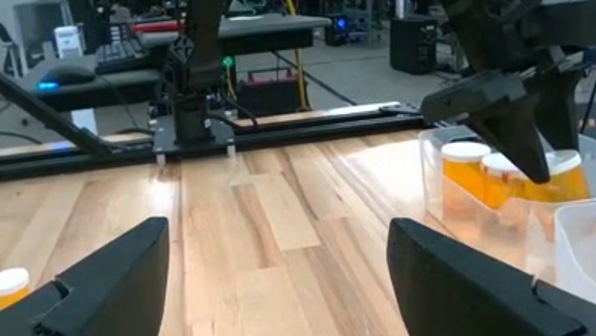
For the spot at (434,242) and the spot at (522,155), which is farther from the camera?
The spot at (522,155)
How far apart, point to point, are the spot at (522,155) and the spot at (368,58) (inches)?
198.6 inches
Which one is closer to the lens, the spot at (459,268) or the spot at (254,262), in this image?
The spot at (459,268)
In this image, is the spot at (368,58) over 400 inches away from the camera? Write 1 for yes and 0 for no.
0
am i right that the spot at (355,248) is further from camera than the spot at (393,81)
Write 1 for yes and 0 for no.
0
The spot at (355,248) and the spot at (459,268): distance (inches)?
16.1 inches
